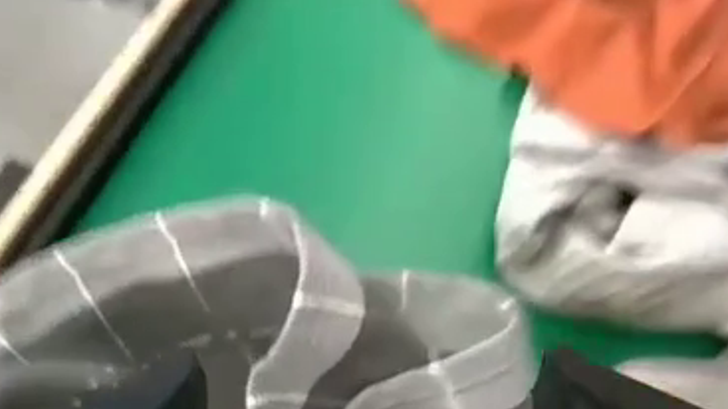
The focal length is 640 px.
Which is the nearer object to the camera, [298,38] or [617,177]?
[617,177]

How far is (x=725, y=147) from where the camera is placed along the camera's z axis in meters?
0.345

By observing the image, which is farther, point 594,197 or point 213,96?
point 213,96

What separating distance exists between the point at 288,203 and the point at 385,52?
13.0 cm

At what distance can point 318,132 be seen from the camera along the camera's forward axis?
393mm

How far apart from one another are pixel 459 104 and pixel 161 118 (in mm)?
183

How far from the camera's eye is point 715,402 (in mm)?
281

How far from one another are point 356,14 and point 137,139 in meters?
0.170

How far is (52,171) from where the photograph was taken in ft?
1.150

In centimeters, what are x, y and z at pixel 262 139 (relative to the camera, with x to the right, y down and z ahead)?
(-6.1, -3.8, 38.7)

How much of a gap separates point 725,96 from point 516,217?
0.548ft

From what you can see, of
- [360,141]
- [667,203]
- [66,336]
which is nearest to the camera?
[66,336]

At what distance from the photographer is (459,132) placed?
15.62 inches

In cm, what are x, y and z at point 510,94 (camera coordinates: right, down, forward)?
(8.9, -6.7, 41.4)

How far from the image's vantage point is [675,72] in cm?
40.7

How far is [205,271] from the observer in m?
0.187

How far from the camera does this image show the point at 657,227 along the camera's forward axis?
0.980 ft
